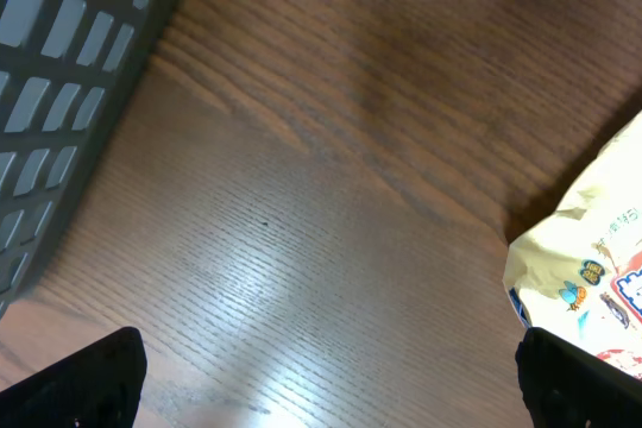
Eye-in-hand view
Operator: left or right of the gripper, the packet @ [605, 268]?
Robot: Right
Operator: Depth of the packet @ [605, 268] from the viewer? Roughly is fine.
Robot: About 0.22 m
